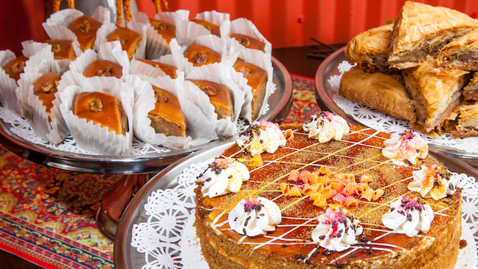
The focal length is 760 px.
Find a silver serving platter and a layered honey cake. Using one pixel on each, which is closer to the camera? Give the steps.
Silver serving platter: at (128, 161), depth: about 75.2 cm
Layered honey cake: at (330, 220), depth: about 63.1 cm
Depths: 63.1 < 75.2
Answer: layered honey cake
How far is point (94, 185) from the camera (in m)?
0.973
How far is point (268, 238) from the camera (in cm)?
64.2
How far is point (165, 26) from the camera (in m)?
1.013
